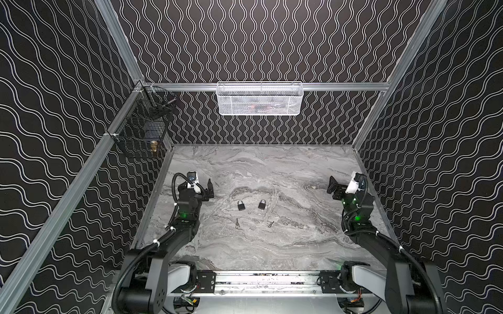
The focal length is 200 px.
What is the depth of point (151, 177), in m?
1.07
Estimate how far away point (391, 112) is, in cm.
95.1
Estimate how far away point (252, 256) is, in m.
0.82
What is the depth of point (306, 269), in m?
0.80
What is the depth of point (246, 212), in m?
0.95
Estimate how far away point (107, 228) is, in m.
0.73
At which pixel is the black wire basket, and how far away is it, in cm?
(143, 128), 92.0 cm
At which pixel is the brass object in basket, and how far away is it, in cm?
(154, 144), 82.0 cm
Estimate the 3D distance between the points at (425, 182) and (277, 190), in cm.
60.2
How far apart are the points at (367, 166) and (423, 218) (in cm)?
44.5
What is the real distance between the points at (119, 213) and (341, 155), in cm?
118.1
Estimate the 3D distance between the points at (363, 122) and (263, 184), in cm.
68.1
